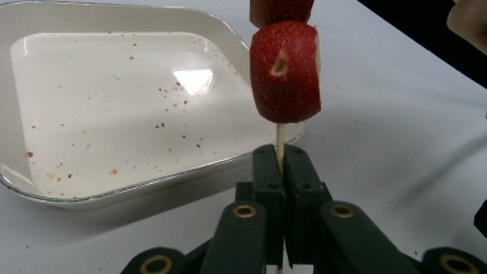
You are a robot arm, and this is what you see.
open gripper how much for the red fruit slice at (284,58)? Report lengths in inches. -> 0.8
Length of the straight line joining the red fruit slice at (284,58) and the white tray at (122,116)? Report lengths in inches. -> 4.2
